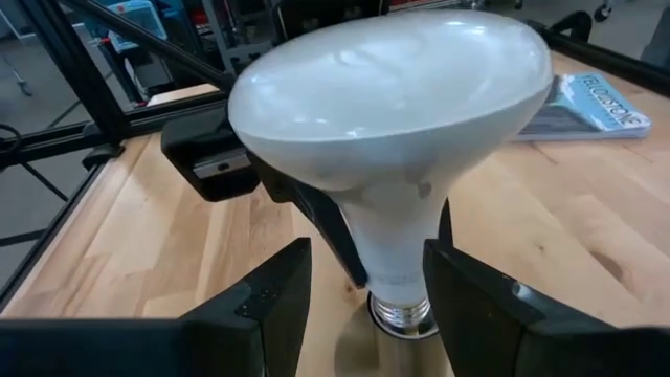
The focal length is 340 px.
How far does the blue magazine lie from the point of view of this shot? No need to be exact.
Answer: About 39cm.
